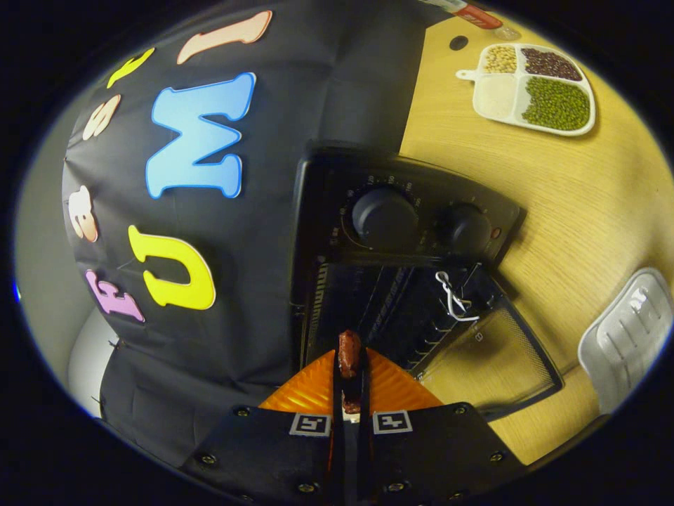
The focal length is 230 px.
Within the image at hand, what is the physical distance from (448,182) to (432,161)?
213 millimetres

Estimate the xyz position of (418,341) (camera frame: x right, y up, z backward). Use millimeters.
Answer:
(93, -116, -230)

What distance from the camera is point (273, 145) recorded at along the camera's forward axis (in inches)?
16.02

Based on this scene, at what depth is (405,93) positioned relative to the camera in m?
0.317

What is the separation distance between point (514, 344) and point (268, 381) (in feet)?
3.406

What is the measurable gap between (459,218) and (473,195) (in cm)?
2.3

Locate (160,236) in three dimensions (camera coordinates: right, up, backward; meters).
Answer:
(-0.492, 0.055, -0.479)

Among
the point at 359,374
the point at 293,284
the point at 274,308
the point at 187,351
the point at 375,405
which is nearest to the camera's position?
the point at 375,405

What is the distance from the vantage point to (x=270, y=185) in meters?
0.458

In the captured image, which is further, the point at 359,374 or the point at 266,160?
the point at 266,160

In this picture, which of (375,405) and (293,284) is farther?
(293,284)

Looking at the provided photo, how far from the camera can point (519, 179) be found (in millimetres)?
147

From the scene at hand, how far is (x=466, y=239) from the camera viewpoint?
0.132 metres

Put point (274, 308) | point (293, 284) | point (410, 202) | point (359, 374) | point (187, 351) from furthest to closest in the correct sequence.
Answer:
point (187, 351)
point (274, 308)
point (293, 284)
point (410, 202)
point (359, 374)

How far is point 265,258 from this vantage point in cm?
54.8

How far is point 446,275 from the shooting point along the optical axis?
0.574 feet

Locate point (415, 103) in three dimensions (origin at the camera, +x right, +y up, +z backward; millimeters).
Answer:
(142, 321, -314)

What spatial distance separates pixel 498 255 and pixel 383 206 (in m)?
0.156

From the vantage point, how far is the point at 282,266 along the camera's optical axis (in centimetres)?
56.1

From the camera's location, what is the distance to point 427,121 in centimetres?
28.7

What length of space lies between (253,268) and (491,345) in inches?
21.49

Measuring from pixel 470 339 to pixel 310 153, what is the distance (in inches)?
10.26

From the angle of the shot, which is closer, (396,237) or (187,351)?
(396,237)
